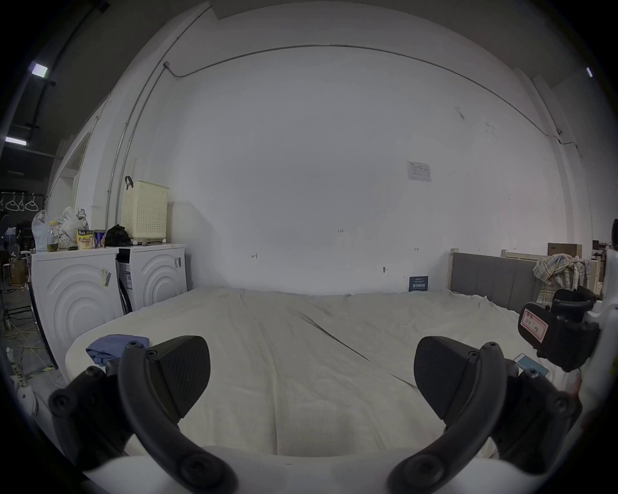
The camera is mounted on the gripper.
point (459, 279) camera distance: 1.046 m.
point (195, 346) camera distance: 0.069 m.
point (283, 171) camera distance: 1.337 m.
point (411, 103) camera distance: 1.217 m.
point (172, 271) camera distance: 1.115 m.
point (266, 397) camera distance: 0.343 m.
